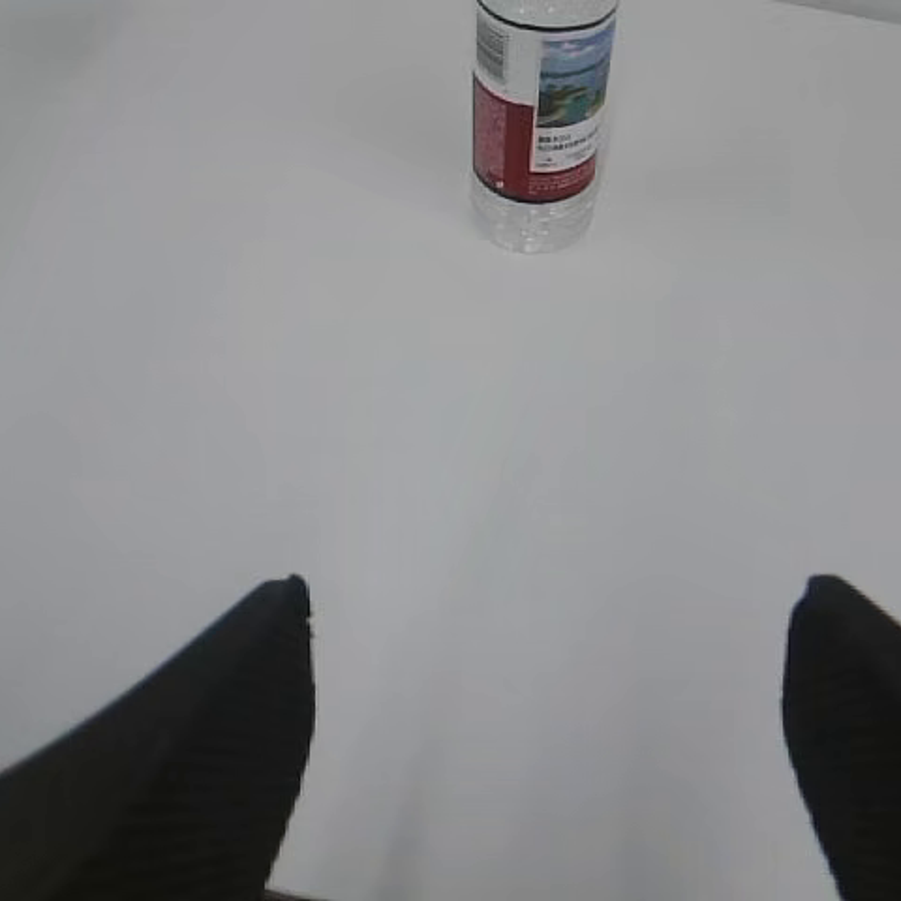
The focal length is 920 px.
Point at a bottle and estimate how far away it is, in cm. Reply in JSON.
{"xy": [543, 51], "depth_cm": 37.7}
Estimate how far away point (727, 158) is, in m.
0.53
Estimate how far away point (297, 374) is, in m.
0.41
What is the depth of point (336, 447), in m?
0.39
